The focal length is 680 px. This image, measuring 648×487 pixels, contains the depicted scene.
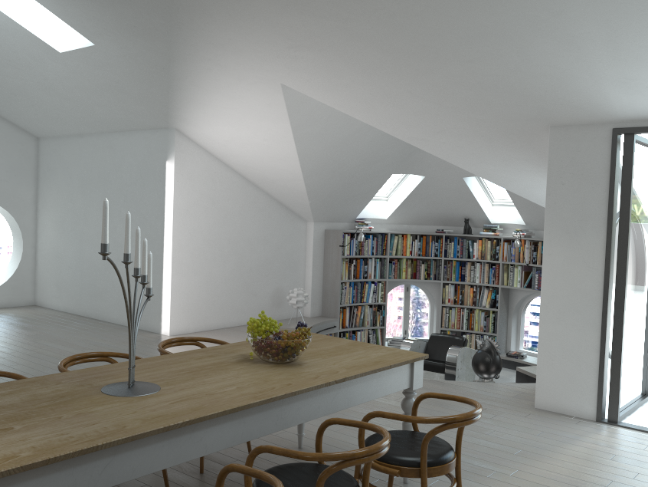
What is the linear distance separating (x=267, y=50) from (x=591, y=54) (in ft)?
8.91

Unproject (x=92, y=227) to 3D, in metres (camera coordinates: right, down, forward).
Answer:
(-3.30, -0.23, 9.64)

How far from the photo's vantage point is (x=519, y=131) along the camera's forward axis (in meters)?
6.10

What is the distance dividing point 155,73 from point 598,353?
5095 millimetres

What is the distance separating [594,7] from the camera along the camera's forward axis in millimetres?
4366

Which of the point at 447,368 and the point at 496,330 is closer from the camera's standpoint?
the point at 447,368

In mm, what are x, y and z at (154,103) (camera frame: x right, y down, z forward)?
(-1982, -1638, 7904)

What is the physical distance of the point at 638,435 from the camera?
5.32m

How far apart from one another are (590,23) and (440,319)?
7.14m

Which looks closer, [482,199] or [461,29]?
[461,29]

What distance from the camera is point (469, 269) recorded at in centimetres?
1103

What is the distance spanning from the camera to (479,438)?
5.09 m

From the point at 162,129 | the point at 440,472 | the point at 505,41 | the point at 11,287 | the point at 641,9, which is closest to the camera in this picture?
the point at 440,472

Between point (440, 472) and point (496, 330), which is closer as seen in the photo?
point (440, 472)

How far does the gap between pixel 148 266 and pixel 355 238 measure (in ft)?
24.5

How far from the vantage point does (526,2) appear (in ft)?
14.8

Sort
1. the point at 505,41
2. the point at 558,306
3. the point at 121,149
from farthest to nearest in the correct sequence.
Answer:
the point at 121,149 → the point at 558,306 → the point at 505,41

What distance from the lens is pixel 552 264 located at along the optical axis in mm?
5860

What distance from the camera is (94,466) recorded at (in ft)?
7.93

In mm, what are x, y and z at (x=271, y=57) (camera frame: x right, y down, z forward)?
(-476, -1680, 6144)

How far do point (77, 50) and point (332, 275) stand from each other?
507 centimetres

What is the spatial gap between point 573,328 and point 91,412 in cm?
429

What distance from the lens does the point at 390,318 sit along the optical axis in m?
27.6
